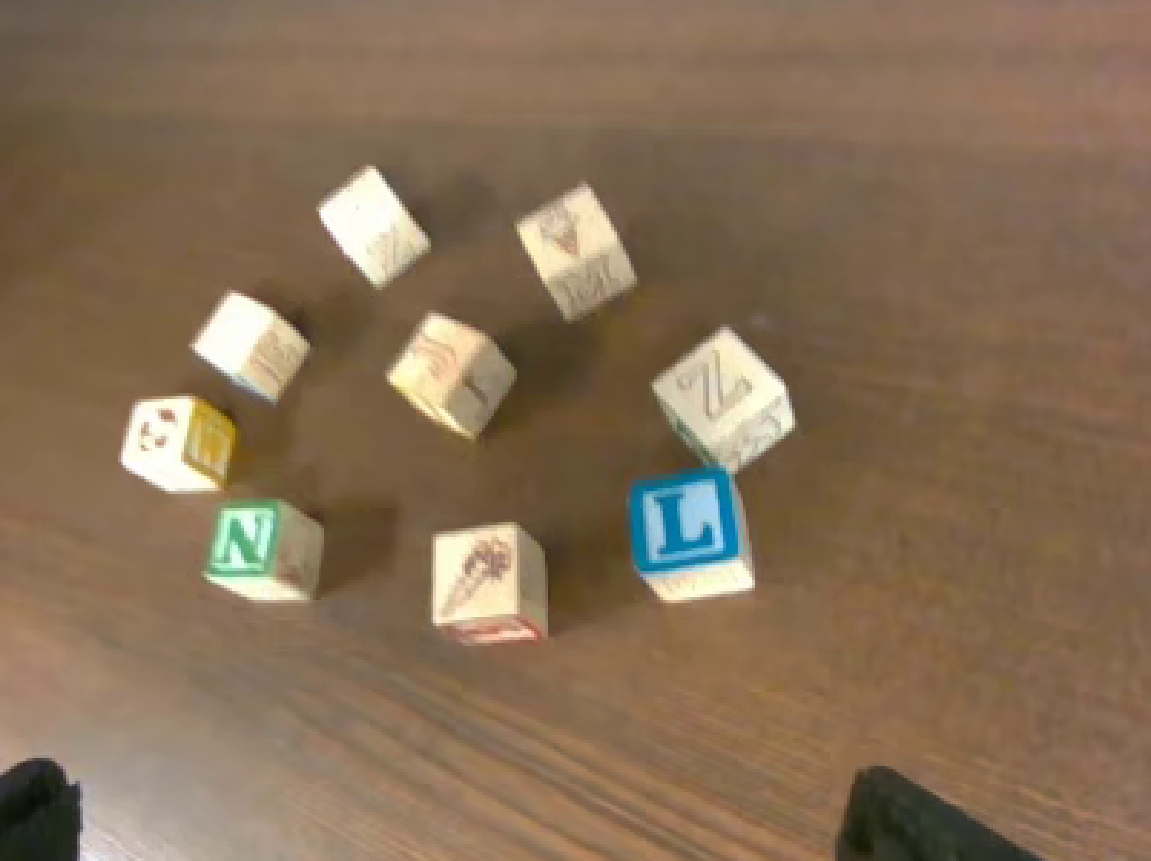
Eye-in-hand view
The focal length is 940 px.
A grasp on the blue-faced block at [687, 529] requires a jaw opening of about 3 cm.
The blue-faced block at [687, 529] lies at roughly 28 cm from the camera.
